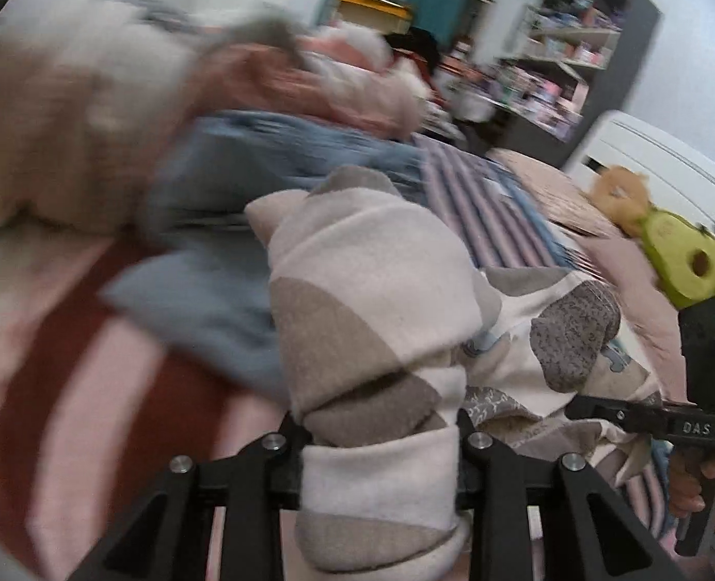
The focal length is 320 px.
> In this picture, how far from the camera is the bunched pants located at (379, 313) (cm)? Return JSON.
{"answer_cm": 7.0}
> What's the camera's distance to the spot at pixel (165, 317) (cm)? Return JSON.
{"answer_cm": 19.3}
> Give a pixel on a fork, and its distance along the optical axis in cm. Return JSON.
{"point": null, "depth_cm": null}
